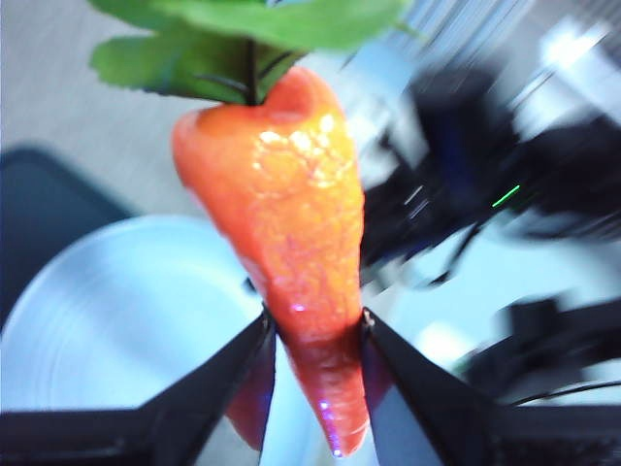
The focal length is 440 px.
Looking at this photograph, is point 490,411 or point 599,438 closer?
point 599,438

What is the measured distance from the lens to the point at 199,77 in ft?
0.282

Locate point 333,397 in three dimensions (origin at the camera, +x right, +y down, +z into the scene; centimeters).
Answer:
(0.5, 5.2, 14.0)

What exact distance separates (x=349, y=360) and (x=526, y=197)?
0.225 m

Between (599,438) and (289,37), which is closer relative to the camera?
(599,438)

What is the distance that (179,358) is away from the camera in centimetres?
35.3

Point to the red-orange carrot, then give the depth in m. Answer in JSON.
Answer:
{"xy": [281, 223], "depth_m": 0.096}

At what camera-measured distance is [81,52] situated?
54.8cm

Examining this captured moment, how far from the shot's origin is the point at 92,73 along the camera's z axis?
1.757 feet

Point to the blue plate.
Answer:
(126, 311)

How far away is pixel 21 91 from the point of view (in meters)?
0.469

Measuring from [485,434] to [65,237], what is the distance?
0.406 metres

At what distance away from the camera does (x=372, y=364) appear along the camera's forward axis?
11.7 cm

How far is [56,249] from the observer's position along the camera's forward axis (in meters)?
0.381

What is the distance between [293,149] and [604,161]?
0.260 metres

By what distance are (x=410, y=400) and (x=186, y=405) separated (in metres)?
0.045

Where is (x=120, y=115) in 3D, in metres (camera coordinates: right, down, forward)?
(-0.230, -0.139, 0.517)

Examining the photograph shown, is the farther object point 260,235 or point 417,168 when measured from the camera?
point 417,168

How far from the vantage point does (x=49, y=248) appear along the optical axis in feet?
1.245
